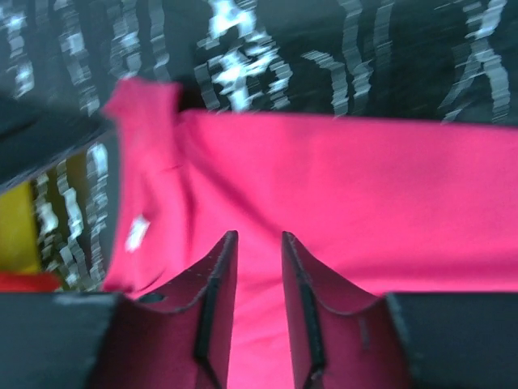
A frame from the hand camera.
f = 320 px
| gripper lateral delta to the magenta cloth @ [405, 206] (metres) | right: 0.082 |
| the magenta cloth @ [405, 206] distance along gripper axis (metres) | 0.029 |
